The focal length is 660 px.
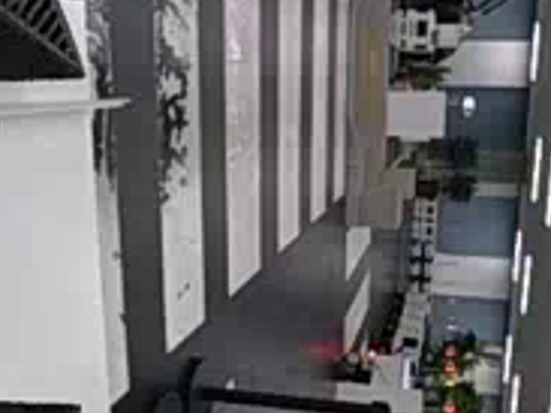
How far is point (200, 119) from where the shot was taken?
2874mm

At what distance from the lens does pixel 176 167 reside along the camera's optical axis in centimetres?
267.0

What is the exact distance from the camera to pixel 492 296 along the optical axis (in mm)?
14276

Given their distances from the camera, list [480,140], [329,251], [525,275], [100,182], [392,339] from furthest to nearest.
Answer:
[480,140] > [525,275] > [392,339] > [329,251] > [100,182]

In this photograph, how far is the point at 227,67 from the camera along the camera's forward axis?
10.390ft

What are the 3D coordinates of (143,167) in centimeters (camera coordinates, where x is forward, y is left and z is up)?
(240.6, 47.5, 13.9)

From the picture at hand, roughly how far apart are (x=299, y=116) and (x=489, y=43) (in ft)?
35.28

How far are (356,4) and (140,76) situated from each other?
15.240 feet

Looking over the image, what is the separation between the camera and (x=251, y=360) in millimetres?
3814

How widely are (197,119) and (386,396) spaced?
14.873 feet

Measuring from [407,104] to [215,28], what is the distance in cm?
599.1

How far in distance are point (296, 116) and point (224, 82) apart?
54.75 inches

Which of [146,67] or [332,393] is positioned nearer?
[146,67]

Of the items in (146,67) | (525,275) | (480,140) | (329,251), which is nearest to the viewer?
(146,67)

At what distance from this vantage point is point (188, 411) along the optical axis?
9.382 ft

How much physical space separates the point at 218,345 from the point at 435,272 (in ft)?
39.63

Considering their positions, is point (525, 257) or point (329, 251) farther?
point (525, 257)

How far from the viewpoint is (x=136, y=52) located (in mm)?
2321

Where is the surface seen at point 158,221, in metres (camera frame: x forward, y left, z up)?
(2.533, 0.445, -0.061)

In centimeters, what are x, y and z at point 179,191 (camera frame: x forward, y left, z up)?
(270.3, 38.8, 5.8)

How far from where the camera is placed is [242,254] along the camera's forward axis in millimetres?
3542

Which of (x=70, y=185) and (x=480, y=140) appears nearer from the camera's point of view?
(x=70, y=185)

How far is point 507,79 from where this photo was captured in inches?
548.42
